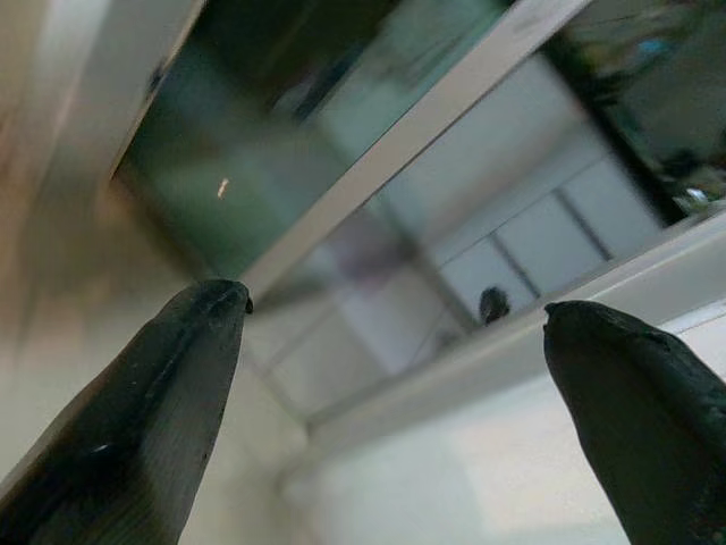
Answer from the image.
(1) what depth is the point at <6, 174> at
Solution: about 80.2 cm
(2) What's the range from the camera to the point at <67, 233>?
Solution: about 82.3 cm
(3) Range to the point at <262, 396>?
Solution: about 86.2 cm
